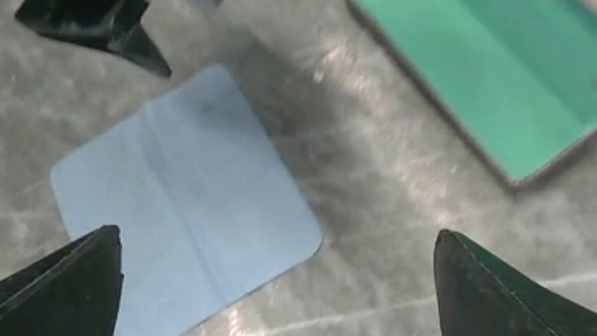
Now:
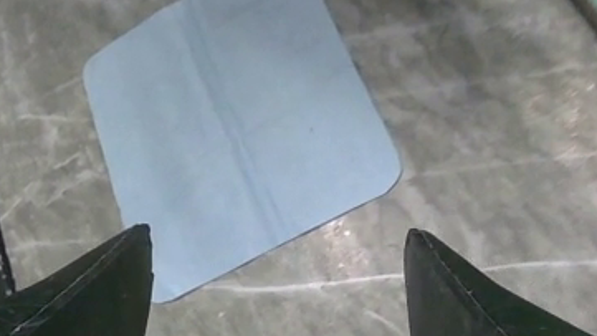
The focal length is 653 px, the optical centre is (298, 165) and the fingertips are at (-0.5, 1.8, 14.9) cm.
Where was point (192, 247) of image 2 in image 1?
[155, 313]
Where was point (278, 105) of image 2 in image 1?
[222, 193]
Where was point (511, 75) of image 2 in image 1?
[398, 163]
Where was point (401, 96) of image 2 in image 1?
[319, 182]
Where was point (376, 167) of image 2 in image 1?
[303, 237]
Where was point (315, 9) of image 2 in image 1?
[248, 119]
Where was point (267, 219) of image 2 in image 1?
[217, 284]
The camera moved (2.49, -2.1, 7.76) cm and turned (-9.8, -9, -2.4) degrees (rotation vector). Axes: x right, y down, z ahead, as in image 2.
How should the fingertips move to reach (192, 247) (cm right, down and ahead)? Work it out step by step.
In image 1: (155, 313)
Lens distortion: small
Without the rotation = (155, 313) rotated by (9.8, 9, 2.4) degrees = (258, 193)
Parallax in x = 258 - 192 = 66 px
Pixels from centre = 258 - 298 = -40 px
Depth = (focal length × move right - pixels from centre × move ahead) / parallax = (653 × 2.49 - (-40) × 7.76) / 66 = (1625.97 - (-310.4)) / 66 = 1936.37 / 66 = 29.3 cm
Right of the camera = (x - centre x) × depth / focal length = (192 - 298) × 29.3 / 653 = -4.8 cm
Down from the camera = (y - centre y) × depth / focal length = (247 - 165) × 29.3 / 653 = 3.7 cm
Offset = (right, down, depth) - fingertips = (-4.8, 3.7, 29.3) - (-0.5, 1.8, 14.9) = (-4.3, 1.9, 14.4) cm
Between the fingers? no
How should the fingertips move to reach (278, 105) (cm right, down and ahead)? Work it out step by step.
In image 1: (222, 193)
Lens distortion: small
Without the rotation = (222, 193) rotated by (9.8, 9, 2.4) degrees = (326, 80)
Parallax in x = 326 - 278 = 48 px
Pixels from centre = 326 - 298 = 28 px
Depth = (focal length × move right - pixels from centre × move ahead) / parallax = (653 × 2.49 - 28 × 7.76) / 48 = (1625.97 - 217.28) / 48 = 1408.69 / 48 = 29.3 cm
Right of the camera = (x - centre x) × depth / focal length = (278 - 298) × 29.3 / 653 = -0.9 cm
Down from the camera = (y - centre y) × depth / focal length = (105 - 165) × 29.3 / 653 = -2.7 cm
Offset = (right, down, depth) - fingertips = (-0.9, -2.7, 29.3) - (-0.5, 1.8, 14.9) = (-0.4, -4.5, 14.4) cm
Between the fingers? no
